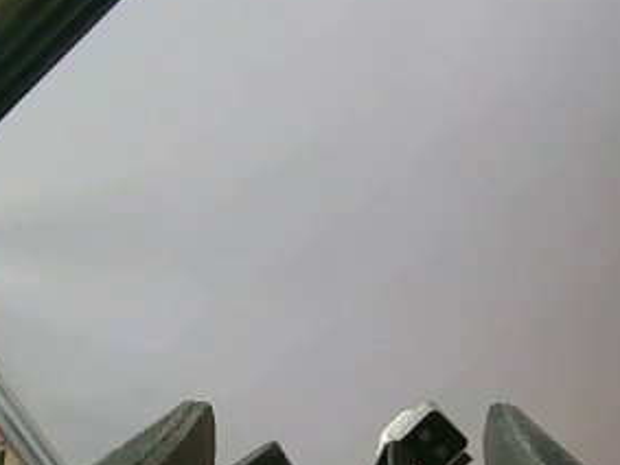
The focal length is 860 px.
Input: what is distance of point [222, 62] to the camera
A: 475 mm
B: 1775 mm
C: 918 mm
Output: C
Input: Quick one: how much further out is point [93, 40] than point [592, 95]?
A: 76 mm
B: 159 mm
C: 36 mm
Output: B
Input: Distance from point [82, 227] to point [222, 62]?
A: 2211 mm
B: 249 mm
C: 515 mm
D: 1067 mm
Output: B
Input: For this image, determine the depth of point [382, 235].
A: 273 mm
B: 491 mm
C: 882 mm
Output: C
